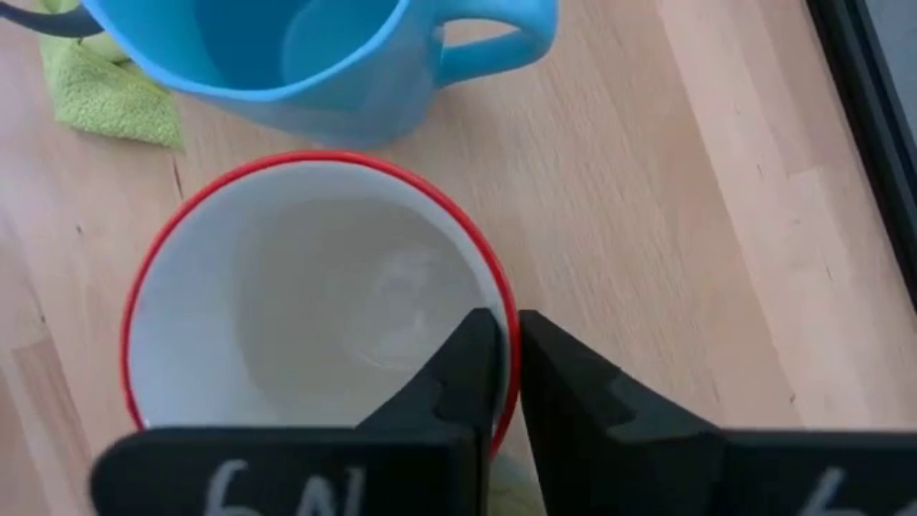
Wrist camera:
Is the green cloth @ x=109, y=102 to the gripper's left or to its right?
Left.

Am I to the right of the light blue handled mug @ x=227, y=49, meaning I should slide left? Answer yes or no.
Yes.

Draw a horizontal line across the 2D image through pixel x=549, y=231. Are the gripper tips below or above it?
Below.

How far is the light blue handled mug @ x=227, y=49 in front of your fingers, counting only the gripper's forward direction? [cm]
Roughly 7.1 cm.

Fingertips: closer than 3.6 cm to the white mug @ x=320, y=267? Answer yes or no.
No.

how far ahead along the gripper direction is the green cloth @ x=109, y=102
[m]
Roughly 0.249 m.

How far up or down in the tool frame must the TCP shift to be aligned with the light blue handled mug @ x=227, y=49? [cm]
Up by 6.6 cm.

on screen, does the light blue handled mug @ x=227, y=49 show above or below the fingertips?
Above.

